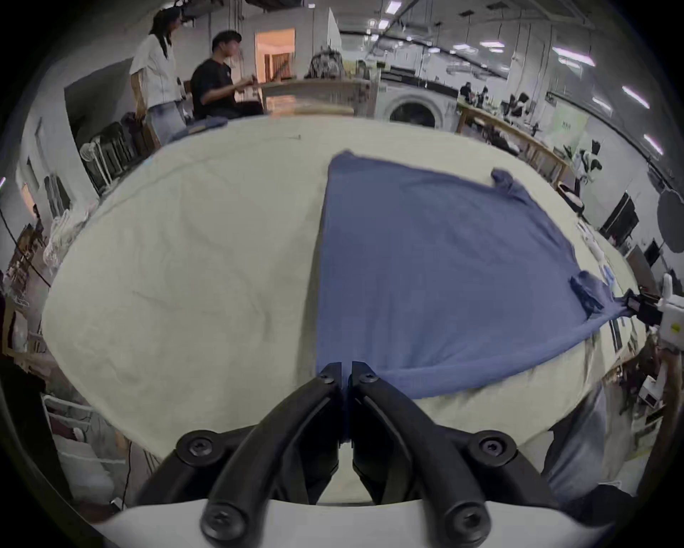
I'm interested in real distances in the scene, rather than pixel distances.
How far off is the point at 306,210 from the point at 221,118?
3.024ft

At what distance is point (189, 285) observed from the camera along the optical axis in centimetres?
21.5

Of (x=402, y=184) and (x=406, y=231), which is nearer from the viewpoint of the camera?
(x=406, y=231)

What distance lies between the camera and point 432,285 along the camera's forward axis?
214 mm

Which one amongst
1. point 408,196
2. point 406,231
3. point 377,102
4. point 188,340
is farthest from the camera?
point 377,102

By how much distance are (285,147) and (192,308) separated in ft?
1.50

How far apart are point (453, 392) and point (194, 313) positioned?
28.9 centimetres

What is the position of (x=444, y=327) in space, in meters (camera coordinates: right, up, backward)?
(0.104, -0.053, -0.184)

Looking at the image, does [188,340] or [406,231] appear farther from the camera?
[406,231]

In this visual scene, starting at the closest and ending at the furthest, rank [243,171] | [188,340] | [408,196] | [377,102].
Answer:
[188,340], [408,196], [243,171], [377,102]

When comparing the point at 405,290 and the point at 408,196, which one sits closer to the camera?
the point at 405,290

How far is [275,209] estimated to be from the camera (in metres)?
0.30

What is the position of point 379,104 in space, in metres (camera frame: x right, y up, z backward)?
(0.259, 1.176, -1.071)

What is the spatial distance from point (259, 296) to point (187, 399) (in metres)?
0.14

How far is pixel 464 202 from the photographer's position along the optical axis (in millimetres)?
322

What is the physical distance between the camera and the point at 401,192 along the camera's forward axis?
31.4cm

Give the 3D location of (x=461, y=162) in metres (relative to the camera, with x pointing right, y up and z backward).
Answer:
(0.381, 0.359, -0.515)

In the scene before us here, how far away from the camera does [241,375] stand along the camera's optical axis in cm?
17.0

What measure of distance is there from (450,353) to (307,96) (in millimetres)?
1987

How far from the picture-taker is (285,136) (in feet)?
1.68

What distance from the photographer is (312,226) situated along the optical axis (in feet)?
0.94

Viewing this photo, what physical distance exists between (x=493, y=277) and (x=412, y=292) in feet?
0.44

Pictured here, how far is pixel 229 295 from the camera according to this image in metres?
0.21
